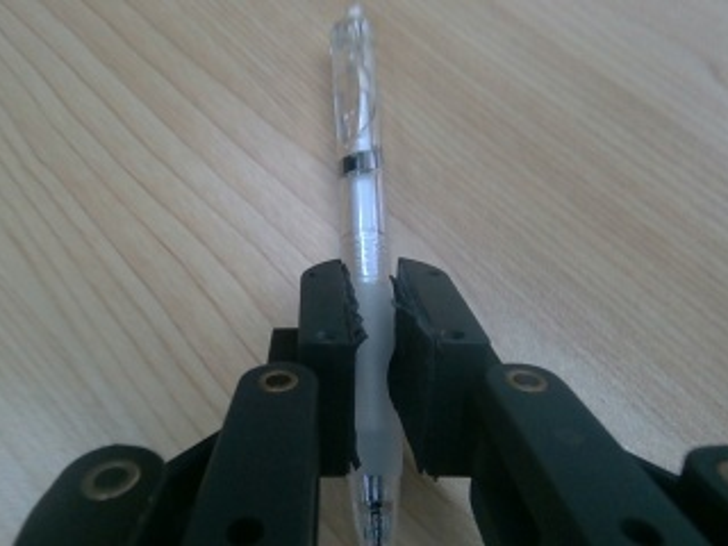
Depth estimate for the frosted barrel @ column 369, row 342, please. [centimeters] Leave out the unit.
9.1
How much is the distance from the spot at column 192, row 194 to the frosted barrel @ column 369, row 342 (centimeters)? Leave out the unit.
7.4
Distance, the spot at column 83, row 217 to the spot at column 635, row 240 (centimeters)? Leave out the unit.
14.6
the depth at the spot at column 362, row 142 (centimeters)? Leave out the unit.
12.2
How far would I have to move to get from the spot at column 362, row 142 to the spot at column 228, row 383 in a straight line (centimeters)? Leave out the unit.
6.7
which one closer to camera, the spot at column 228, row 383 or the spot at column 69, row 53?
spot at column 228, row 383
